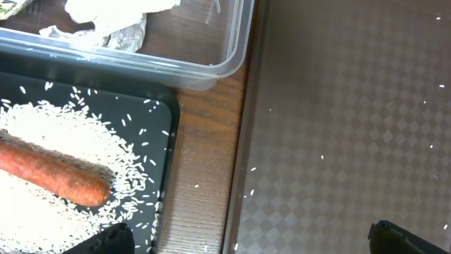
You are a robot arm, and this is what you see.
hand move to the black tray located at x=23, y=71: left 19.8 centimeters, up 3.1 centimeters, forward 15.9 centimeters
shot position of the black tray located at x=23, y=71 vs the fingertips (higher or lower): higher
